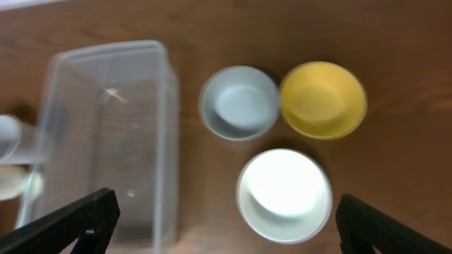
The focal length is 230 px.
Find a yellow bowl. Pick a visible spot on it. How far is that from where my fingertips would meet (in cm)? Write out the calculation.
Where the fingertips would meet: pixel (223, 210), depth ~ 9.5 cm
Yellow bowl: pixel (323, 101), depth ~ 36.9 cm
Ahead = object depth - fingertip depth = 36.9 - 9.5 = 27.4 cm
Right of the fingertips ~ 16.1 cm
Down from the fingertips ~ -7.5 cm
Straight-line distance = sqrt(ahead**2 + right**2 + down**2) = sqrt(27.4**2 + 16.1**2 + (-7.5)**2) = 32.7 cm
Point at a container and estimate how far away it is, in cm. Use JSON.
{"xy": [109, 120], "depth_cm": 42.4}
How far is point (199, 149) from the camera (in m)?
0.382
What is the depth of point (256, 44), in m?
0.418
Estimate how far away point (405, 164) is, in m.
0.329
